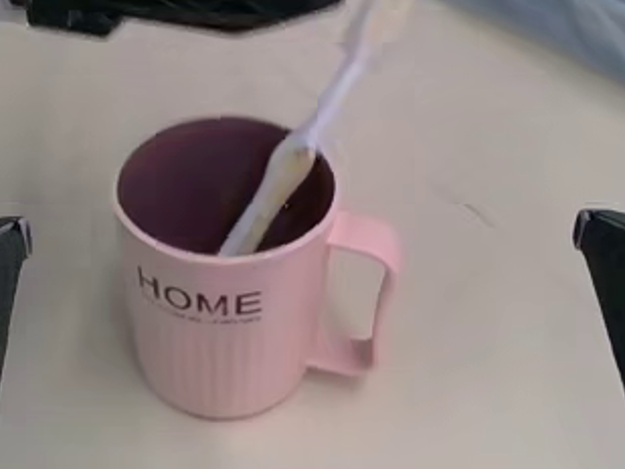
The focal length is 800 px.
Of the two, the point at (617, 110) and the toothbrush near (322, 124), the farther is the point at (617, 110).
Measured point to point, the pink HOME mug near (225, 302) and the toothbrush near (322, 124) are 6.5 centimetres apart.
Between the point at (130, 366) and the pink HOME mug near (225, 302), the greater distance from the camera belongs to the point at (130, 366).
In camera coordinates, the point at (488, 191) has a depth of 42.4 centimetres.
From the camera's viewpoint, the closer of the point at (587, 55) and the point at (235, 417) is the point at (235, 417).
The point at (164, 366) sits 29.6 centimetres from the camera.
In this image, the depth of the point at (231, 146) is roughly 29.5 centimetres.
